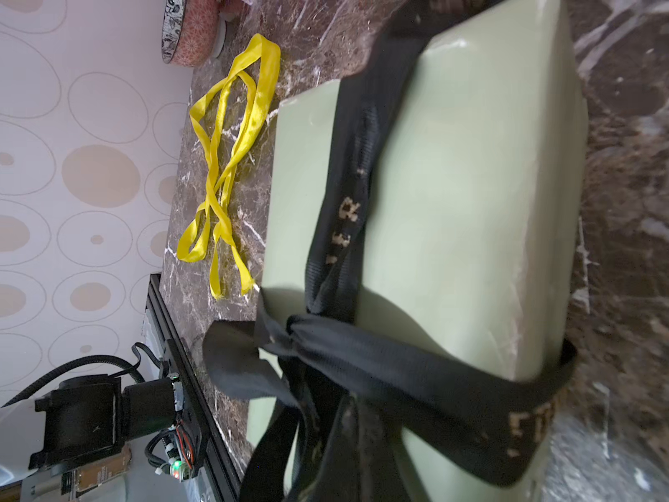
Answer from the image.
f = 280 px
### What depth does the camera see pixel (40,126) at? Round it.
approximately 48 centimetres

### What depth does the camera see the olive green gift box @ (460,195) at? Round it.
approximately 7 centimetres

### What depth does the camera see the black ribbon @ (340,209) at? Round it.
approximately 10 centimetres

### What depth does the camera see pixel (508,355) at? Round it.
approximately 6 centimetres

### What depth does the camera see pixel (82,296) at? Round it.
approximately 59 centimetres

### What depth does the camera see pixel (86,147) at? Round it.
approximately 52 centimetres

